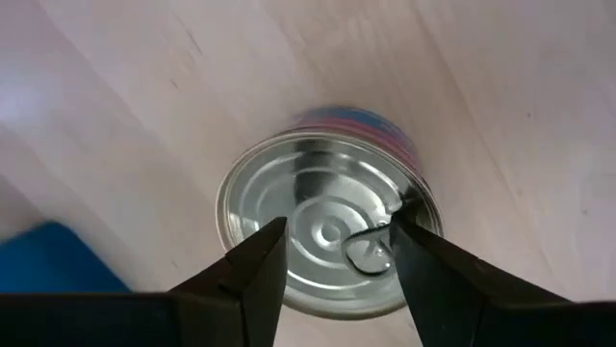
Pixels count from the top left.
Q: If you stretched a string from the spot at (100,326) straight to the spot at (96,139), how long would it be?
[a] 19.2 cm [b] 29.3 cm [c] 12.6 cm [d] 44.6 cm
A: [a]
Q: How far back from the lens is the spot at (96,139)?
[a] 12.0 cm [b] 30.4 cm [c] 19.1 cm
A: [c]
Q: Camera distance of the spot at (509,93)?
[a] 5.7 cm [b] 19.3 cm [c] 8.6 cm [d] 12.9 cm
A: [d]
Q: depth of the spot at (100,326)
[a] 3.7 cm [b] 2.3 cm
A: [a]
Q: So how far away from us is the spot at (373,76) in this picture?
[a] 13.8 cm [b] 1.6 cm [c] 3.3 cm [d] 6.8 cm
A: [a]
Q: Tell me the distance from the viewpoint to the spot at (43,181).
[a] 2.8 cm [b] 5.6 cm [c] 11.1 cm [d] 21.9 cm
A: [d]
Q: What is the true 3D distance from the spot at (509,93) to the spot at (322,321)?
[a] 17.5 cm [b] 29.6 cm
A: [a]
